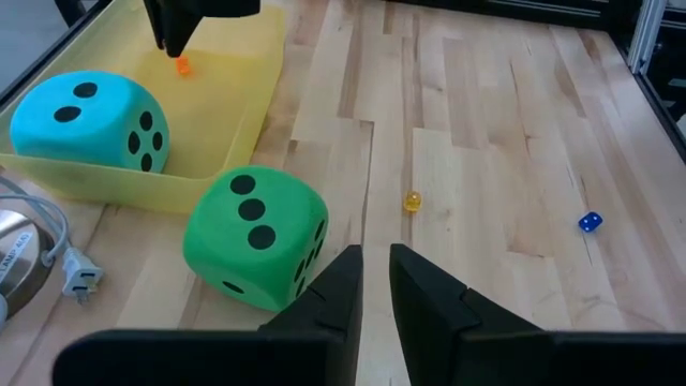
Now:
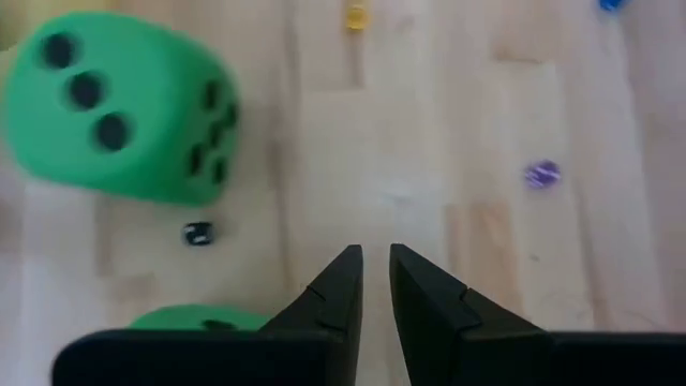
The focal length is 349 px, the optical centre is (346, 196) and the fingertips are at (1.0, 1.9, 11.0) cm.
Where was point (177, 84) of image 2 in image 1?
[309, 216]
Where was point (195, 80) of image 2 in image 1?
[317, 218]
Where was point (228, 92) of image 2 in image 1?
[324, 232]
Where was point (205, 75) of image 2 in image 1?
[322, 216]
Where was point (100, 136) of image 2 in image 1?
[251, 239]
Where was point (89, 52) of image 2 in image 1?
[257, 188]
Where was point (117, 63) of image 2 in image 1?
[273, 198]
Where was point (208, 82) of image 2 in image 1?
[322, 221]
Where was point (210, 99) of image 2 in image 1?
[317, 233]
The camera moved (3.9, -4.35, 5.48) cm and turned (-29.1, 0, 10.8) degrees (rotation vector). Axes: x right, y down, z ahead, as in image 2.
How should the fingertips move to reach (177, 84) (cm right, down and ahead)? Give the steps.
Same point in image 1: (309, 216)
Lens distortion: small
Corrected for the turn = (309, 216) rotated by (29.1, 0, -10.8) degrees = (292, 36)
Shift in x = 292 - 177 = 115 px
Pixels from centre = 292 - 346 = -54 px
Depth = (focal length * move right - pixels from centre * move ahead) / shift = (349 * 3.9 - (-54) * 5.48) / 115 = (1361.1 - (-295.92)) / 115 = 1657.02 / 115 = 14.4 cm
Right of the camera = (x - centre x) * depth / focal length = (177 - 346) * 14.4 / 349 = -7.0 cm
Down from the camera = (y - centre y) * depth / focal length = (84 - 196) * 14.4 / 349 = -4.6 cm
From the fingertips = (right, down, depth) - fingertips = (-7.0, -4.6, 14.4) - (1.0, 1.9, 11.0) = (-8.0, -6.5, 3.4) cm
Between the fingers? no
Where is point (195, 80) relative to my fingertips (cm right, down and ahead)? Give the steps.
Same point in image 1: (317, 218)
Lens distortion: small
Corrected for the turn = (317, 218) rotated by (29.1, 0, -10.8) degrees = (301, 37)
Shift in x = 301 - 195 = 106 px
Pixels from centre = 301 - 346 = -45 px
Depth = (focal length * move right - pixels from centre * move ahead) / shift = (349 * 3.9 - (-45) * 5.48) / 106 = (1361.1 - (-246.6)) / 106 = 1607.7 / 106 = 15.2 cm
Right of the camera = (x - centre x) * depth / focal length = (195 - 346) * 15.2 / 349 = -6.6 cm
Down from the camera = (y - centre y) * depth / focal length = (80 - 196) * 15.2 / 349 = -5.1 cm
From the fingertips = (right, down, depth) - fingertips = (-6.6, -5.1, 15.2) - (1.0, 1.9, 11.0) = (-7.6, -7.0, 4.2) cm
Between the fingers? no
